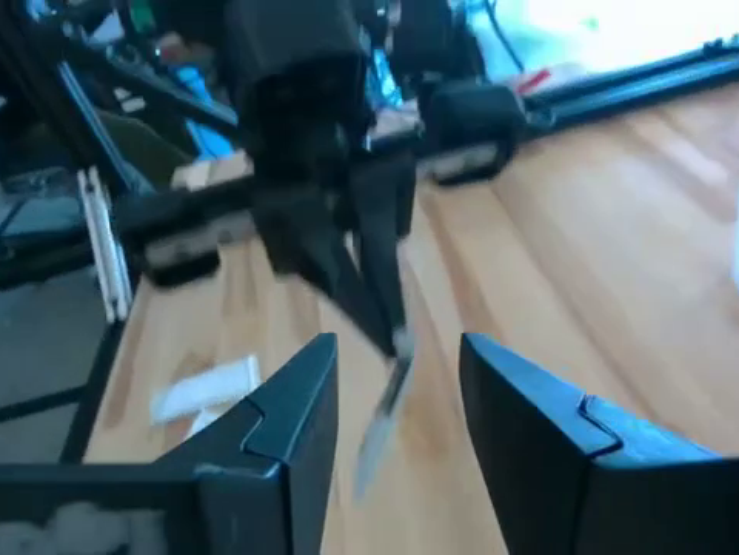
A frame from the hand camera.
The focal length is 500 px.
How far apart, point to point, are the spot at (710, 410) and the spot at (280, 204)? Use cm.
26.8 centimetres
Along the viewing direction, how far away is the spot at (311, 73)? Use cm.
18.5 centimetres
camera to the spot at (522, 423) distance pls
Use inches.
3.0 inches
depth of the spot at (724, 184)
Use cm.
42.8 centimetres
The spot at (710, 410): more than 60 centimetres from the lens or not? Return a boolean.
false
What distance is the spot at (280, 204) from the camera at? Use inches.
7.9 inches
